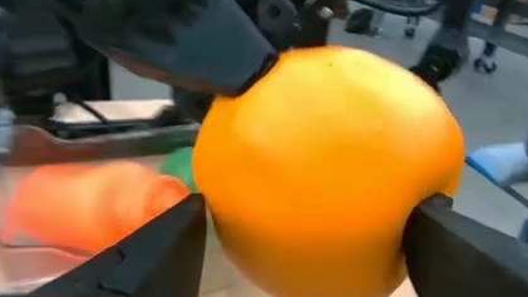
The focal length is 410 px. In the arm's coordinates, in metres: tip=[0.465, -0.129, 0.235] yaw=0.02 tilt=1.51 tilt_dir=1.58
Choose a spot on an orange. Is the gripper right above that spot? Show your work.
Orange: at (327, 177)
Spot straight below the gripper: (303, 206)
Gap right in the image ~ 0.002 m
Gap up in the image ~ -0.012 m (measured parallel to the ground, though from here the point appears above the landing spot)
Image right, in the arm's axes = (cos(yaw), sin(yaw)) = (cos(0.02), sin(0.02)) = (1.000, 0.020)
Image up, in the arm's axes = (-sin(yaw), cos(yaw)) = (-0.020, 1.000)
Move = gap right * image right + gap up * image up = 0.002 * (1.000, 0.020) + (-0.012) * (-0.020, 1.000) = (0.002, -0.012) m
New position = tip + move = (0.465, -0.129) + (0.002, -0.012) = (0.467, -0.141) m
Length of the move = sqrt(0.002**2 + (-0.012)**2) = 0.012 m
Lined up (within 0.02 m)? 0.012 < 0.02, so yes
